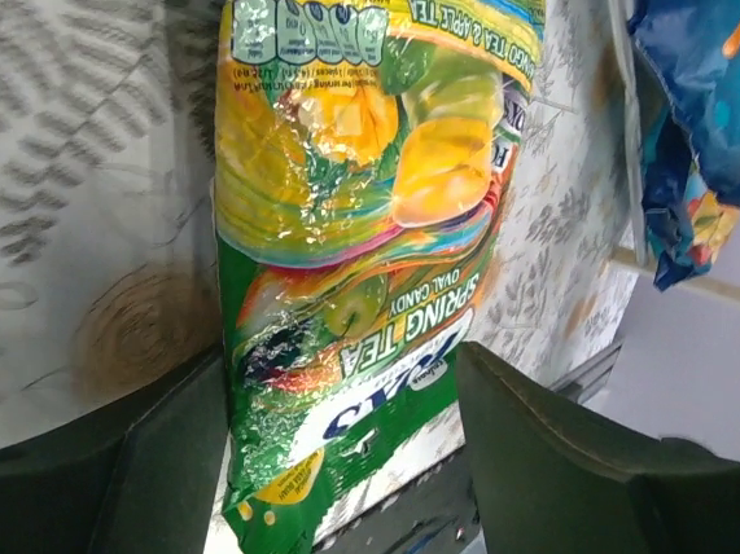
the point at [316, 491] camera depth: 17.0 centimeters.
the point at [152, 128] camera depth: 11.0 centimeters.
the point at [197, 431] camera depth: 11.3 centimeters.
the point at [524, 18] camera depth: 15.8 centimeters.
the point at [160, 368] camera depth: 13.4 centimeters.
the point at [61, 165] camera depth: 9.8 centimeters.
